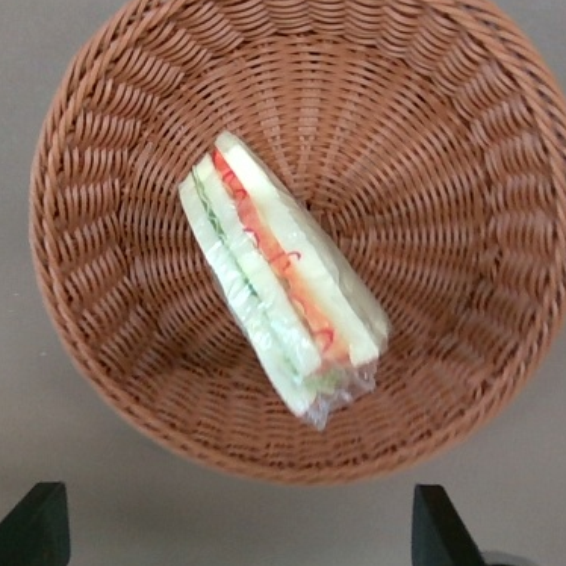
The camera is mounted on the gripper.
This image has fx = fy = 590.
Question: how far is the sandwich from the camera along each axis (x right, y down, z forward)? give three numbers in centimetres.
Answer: (-0.3, -0.3, 26.9)

